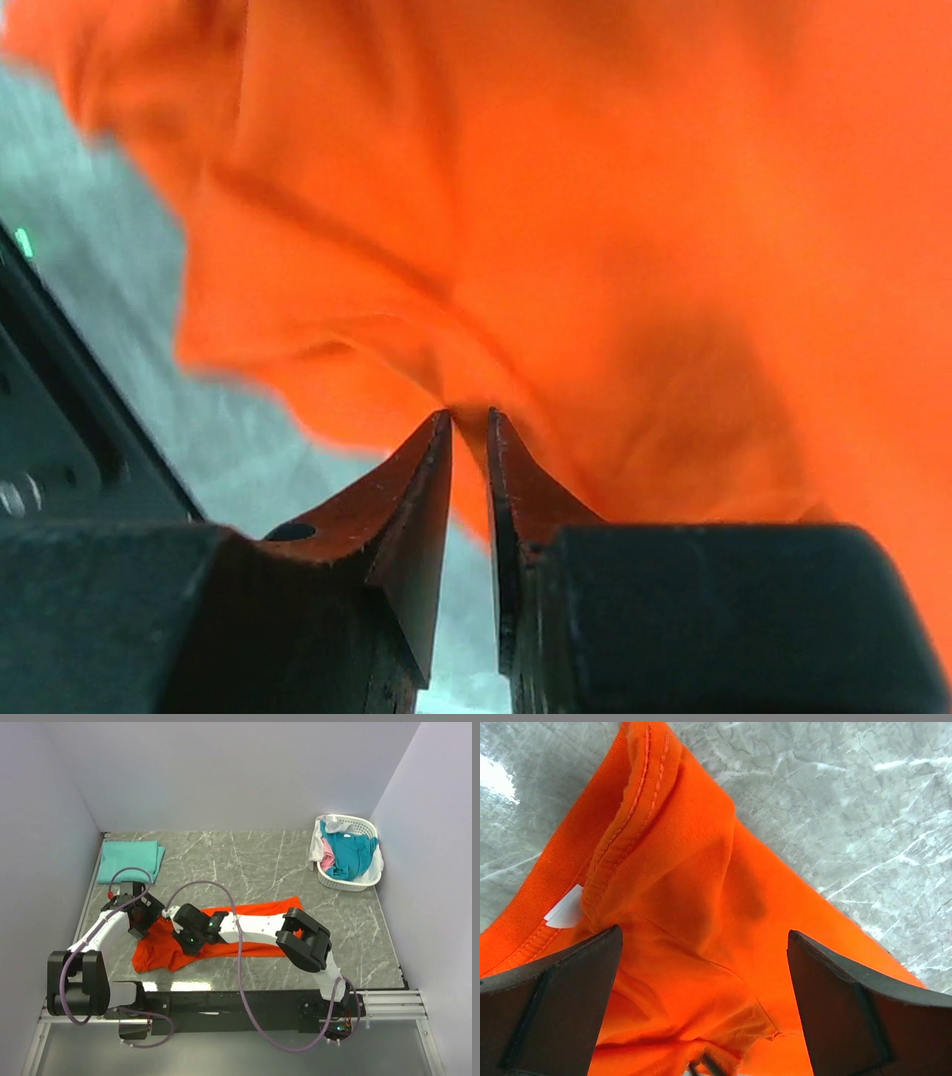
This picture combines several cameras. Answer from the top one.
> Robot self-check: advance 10 mm in gripper direction; still short of the orange shirt at pixel (x=595, y=223)?
Yes.
